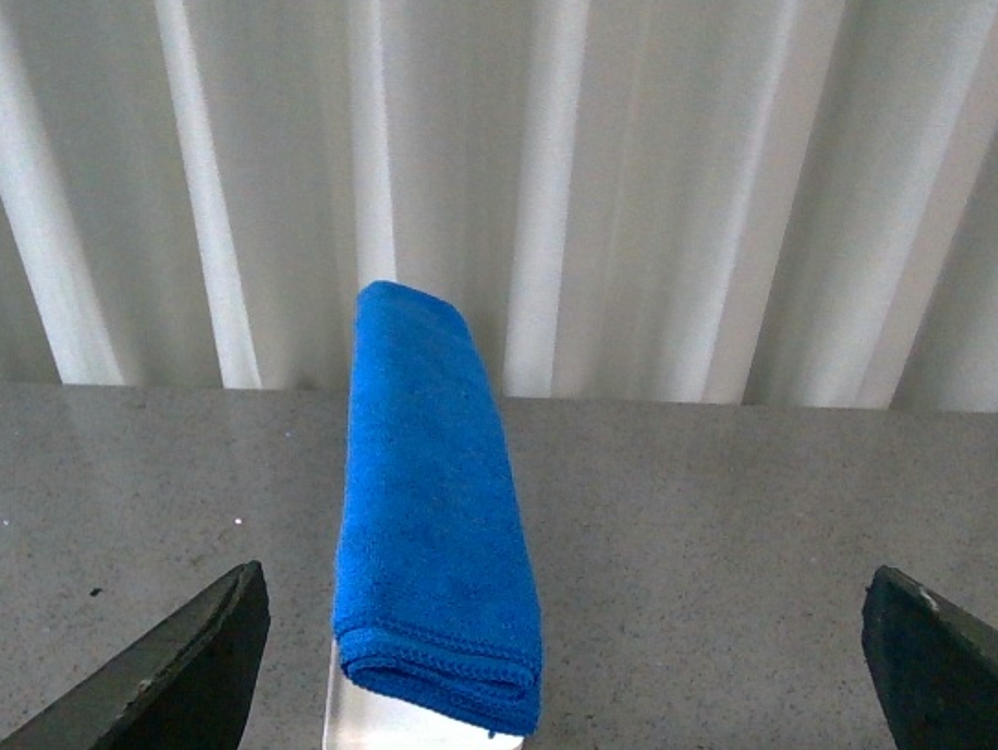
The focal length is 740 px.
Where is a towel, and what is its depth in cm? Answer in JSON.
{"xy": [437, 522], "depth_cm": 33.8}
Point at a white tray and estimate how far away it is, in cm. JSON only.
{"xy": [400, 734], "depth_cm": 39.2}
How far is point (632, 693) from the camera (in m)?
0.42
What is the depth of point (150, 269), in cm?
70.5
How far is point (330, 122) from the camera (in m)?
0.62
